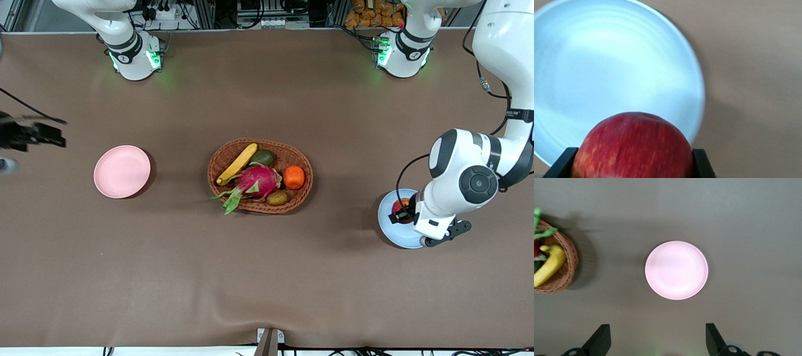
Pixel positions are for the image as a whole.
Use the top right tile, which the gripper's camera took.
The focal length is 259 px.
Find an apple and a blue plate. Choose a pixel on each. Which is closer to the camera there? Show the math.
Apple: at (631, 168), depth ≈ 11.8 cm
Blue plate: at (596, 68), depth ≈ 27.0 cm
Comparison: 11.8 < 27.0
Closer to the camera: apple
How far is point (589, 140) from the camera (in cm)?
13.5
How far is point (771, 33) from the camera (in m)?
0.254
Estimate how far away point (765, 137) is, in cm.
27.9
